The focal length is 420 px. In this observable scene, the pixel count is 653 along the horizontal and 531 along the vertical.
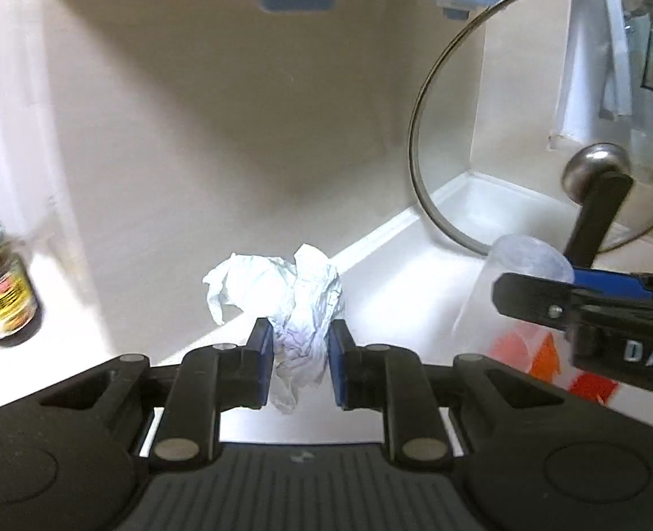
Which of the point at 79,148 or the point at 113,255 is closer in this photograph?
the point at 79,148

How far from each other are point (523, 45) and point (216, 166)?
0.401 m

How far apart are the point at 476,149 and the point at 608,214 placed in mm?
239

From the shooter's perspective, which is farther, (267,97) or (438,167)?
(438,167)

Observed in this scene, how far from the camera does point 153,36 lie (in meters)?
0.153

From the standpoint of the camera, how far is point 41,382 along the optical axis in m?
0.277

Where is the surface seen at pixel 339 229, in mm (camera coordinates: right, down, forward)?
(10, -28, 333)

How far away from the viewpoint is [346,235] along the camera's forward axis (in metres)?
0.345

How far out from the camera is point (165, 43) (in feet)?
0.521

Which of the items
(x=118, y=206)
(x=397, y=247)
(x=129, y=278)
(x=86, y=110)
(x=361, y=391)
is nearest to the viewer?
(x=361, y=391)

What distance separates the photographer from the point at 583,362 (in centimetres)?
12.6

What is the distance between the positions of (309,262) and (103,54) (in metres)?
0.120

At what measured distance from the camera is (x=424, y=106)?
0.300 metres

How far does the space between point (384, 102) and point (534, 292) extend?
208 mm

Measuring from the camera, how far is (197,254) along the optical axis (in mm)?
229

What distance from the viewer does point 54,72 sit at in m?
0.129

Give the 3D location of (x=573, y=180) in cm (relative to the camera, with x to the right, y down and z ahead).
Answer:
(20.2, -6.4, 30.0)

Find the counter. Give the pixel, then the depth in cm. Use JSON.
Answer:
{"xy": [425, 229], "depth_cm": 43.2}
